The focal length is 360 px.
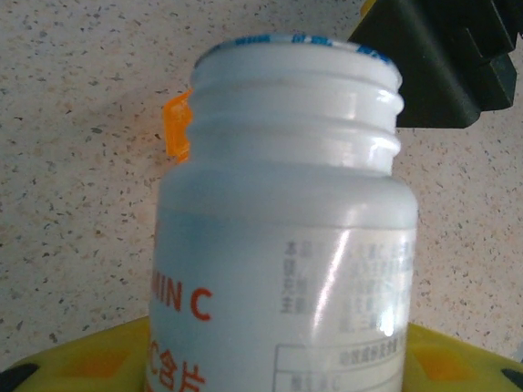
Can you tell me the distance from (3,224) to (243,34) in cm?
16.4

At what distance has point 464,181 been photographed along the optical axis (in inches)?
9.48

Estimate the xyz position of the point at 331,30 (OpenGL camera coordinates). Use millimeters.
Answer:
(48, 112, -240)

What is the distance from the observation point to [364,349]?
0.165 ft

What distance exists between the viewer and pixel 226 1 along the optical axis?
0.721 feet

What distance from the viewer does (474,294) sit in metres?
0.220

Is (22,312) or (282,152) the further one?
(22,312)

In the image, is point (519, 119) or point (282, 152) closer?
point (282, 152)

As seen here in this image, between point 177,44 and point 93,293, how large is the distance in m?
0.140

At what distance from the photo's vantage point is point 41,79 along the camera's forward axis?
0.572ft

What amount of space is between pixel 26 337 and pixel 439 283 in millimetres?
218

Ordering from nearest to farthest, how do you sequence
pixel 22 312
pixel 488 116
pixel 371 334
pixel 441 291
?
pixel 371 334
pixel 22 312
pixel 441 291
pixel 488 116

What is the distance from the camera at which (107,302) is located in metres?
0.159

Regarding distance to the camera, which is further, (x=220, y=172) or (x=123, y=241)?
(x=123, y=241)

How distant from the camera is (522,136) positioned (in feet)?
0.886

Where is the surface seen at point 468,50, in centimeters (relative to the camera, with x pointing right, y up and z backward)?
(6.7, 4.8, -11.5)

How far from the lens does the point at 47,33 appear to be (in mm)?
181

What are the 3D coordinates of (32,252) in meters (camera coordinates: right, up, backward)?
(-0.101, -0.025, -0.155)

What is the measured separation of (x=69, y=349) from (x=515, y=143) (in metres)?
0.311

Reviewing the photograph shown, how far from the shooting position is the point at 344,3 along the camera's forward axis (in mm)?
249

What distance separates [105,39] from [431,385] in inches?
8.18

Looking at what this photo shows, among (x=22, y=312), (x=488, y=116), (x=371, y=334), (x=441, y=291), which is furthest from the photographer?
(x=488, y=116)

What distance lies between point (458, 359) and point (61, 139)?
0.180 m
